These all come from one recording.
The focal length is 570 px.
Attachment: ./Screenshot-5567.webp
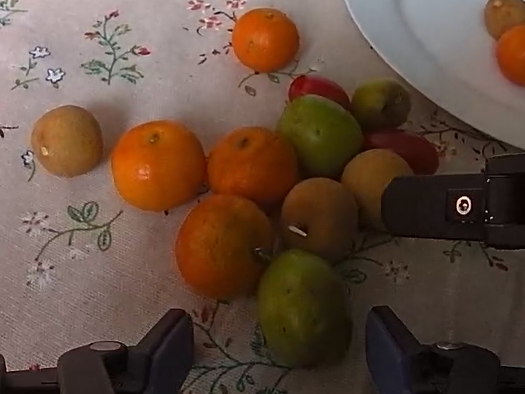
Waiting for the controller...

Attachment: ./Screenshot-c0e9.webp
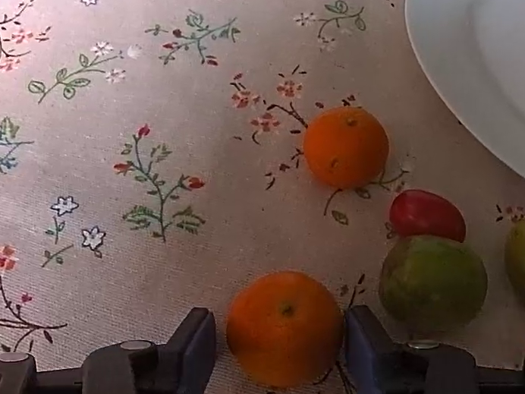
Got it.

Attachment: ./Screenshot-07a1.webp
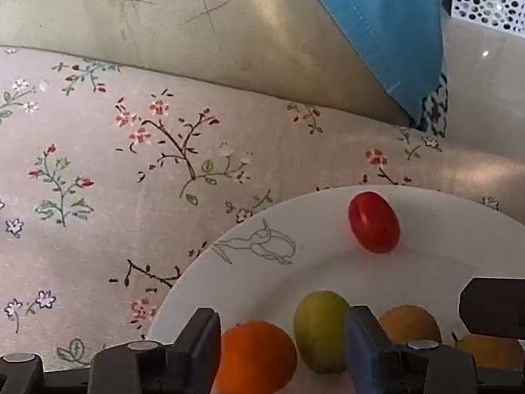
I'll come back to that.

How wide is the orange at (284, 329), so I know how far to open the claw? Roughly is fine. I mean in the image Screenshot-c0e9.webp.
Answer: 3 cm.
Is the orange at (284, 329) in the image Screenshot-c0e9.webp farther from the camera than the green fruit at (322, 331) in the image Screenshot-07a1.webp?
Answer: No.
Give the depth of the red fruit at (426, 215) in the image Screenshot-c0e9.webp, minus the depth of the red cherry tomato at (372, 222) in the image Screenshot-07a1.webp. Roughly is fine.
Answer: -6 cm.
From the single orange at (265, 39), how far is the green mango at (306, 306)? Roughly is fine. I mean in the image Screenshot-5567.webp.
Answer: 13 cm.
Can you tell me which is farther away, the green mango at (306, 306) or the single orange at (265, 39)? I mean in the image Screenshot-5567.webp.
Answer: The single orange.
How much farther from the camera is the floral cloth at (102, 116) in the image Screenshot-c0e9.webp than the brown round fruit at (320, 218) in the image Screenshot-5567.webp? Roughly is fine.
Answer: 4 cm.
